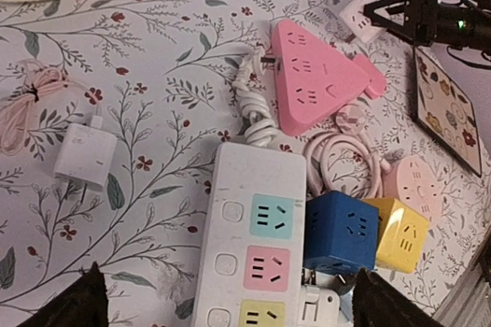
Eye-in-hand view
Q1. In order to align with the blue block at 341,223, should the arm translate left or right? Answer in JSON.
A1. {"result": "right"}

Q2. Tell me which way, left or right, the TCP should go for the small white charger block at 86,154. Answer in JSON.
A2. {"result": "left"}

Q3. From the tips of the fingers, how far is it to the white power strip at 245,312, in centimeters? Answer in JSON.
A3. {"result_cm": 13.6}

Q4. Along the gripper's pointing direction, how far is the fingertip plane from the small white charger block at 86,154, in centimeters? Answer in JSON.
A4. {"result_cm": 12.9}

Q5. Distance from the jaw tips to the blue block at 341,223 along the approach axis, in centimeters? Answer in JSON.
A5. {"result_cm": 12.4}

